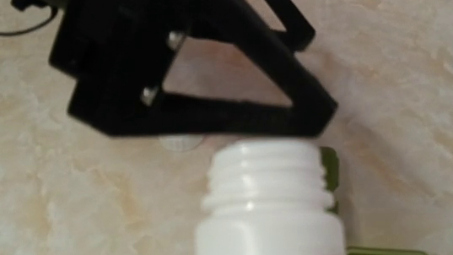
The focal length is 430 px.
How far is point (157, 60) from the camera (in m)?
0.131
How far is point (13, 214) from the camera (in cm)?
22.5
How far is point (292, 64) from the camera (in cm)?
14.4
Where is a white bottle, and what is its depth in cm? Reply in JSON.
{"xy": [268, 226], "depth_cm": 8.0}
